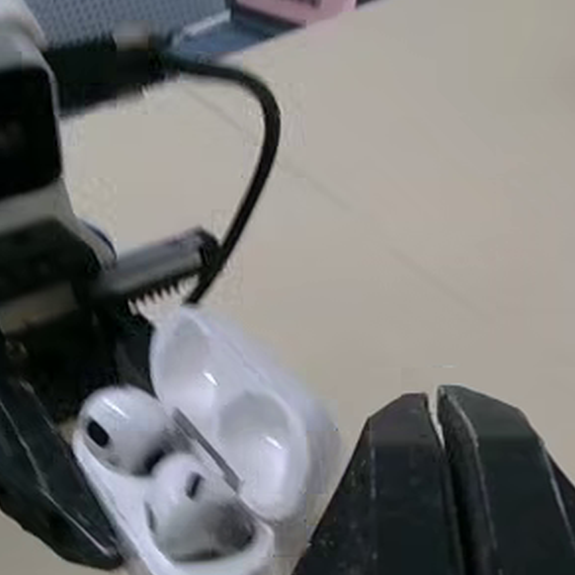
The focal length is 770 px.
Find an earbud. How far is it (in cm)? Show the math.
Position in the image: (125, 425)
Endpoints: (97, 457), (155, 400)
Size in pixels = sqrt((155 - 97)^2 + (457 - 400)^2) = 81 px
Physical size: about 1.6 cm
Distance from the camera = focal length * physical size / size in pixels = 770 * 1.6 / 81 = 15.2 cm
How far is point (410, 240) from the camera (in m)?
0.47
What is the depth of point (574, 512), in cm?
7.0
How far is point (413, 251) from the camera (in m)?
0.46
